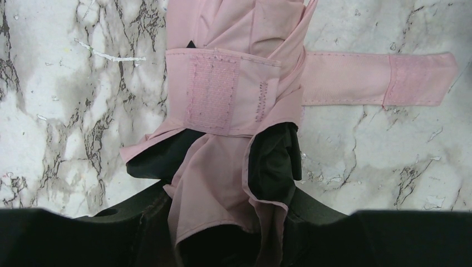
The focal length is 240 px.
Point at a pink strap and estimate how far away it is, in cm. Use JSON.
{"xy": [346, 79], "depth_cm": 13.6}
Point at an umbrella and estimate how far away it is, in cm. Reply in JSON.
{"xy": [245, 74], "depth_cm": 8.5}
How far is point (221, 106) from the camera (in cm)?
8.7
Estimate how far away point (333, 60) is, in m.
0.134
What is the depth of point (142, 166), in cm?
10.5
